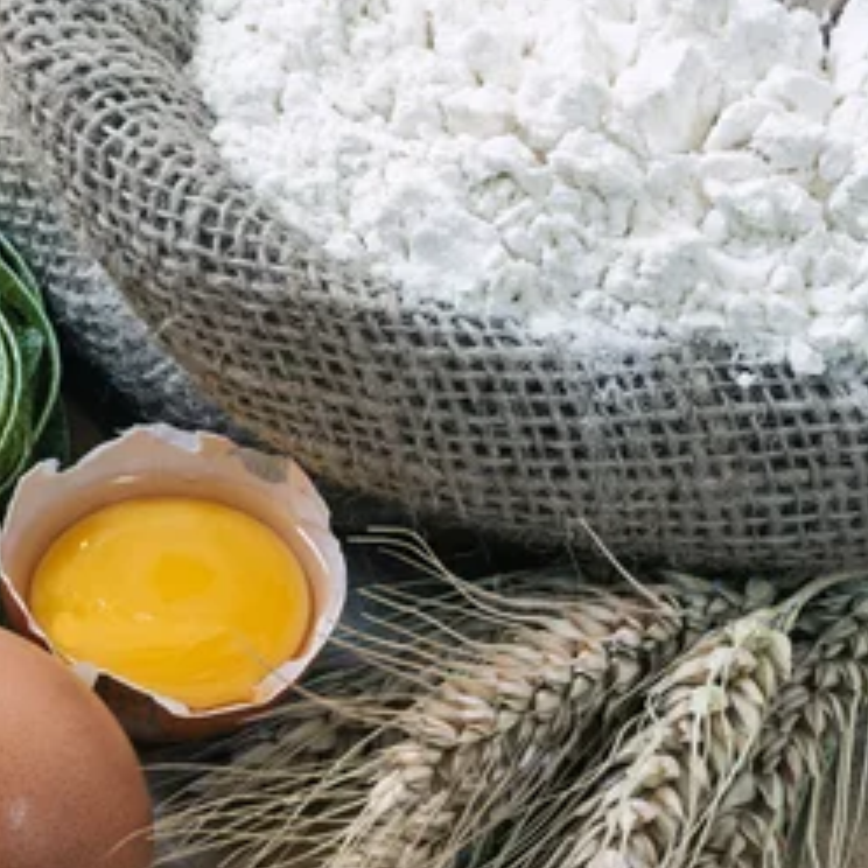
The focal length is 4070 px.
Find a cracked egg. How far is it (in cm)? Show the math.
Position in the image: (173, 575)
Edge pixels: (1, 530), (337, 621)
Apparent size = √((337 - 1)² + (621 - 530)²) = 348 px
True size ≈ 4.7 cm
Depth = focal length × true size / apparent size = 4070 × 4.7 / 348 = 55.0 cm
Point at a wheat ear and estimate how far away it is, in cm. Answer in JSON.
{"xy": [649, 820], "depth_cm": 50.0}
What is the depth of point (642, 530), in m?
0.529
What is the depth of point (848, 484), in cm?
52.0
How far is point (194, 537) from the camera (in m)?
0.550
